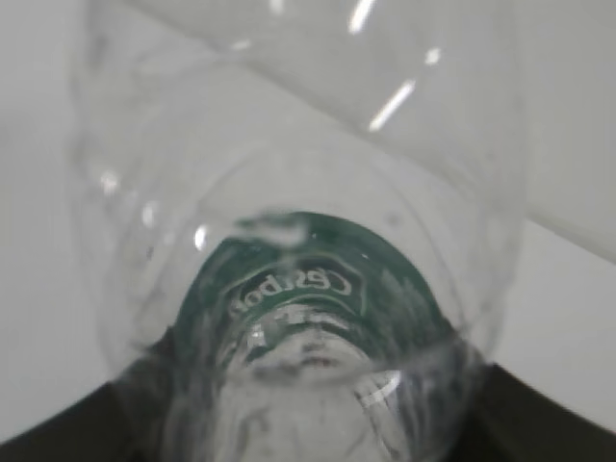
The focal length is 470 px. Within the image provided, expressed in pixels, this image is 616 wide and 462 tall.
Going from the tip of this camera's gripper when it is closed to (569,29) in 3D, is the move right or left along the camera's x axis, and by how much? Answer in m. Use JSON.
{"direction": "right", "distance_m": 0.183}

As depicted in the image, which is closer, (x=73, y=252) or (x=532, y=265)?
(x=73, y=252)

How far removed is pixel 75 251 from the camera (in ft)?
1.026

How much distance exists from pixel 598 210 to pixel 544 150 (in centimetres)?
7.7

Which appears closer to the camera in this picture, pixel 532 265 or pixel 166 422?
pixel 166 422

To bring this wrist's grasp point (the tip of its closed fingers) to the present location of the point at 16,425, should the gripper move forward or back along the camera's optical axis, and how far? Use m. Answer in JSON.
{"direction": "forward", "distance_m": 0.115}

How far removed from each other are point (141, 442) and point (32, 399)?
0.752 feet

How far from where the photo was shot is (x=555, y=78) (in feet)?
1.180

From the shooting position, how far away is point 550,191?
0.427 meters

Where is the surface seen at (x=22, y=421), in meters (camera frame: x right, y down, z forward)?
(-0.145, 0.104, 0.239)

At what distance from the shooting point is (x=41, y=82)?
0.416 m

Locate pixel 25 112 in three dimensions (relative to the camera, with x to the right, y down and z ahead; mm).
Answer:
(-231, -83, 386)

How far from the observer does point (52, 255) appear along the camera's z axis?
1.005 ft

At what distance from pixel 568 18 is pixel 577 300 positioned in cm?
23.1

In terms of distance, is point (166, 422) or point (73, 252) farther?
point (73, 252)

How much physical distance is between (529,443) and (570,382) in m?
0.342

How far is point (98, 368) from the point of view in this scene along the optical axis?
26.6 centimetres

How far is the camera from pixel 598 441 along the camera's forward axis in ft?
0.202

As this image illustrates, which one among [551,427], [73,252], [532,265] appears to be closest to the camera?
[551,427]

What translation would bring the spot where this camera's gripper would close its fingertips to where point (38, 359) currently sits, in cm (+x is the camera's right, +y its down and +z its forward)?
(-14.8, 5.4, 14.0)

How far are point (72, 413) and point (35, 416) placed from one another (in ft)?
0.702

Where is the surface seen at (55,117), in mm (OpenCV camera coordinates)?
(-209, -79, 390)

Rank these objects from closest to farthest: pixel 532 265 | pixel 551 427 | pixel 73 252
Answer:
pixel 551 427
pixel 73 252
pixel 532 265

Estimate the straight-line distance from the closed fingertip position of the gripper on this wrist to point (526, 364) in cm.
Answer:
29.0

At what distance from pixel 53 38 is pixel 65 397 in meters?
0.361

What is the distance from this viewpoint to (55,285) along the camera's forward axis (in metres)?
0.293

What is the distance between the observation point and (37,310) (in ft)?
0.917
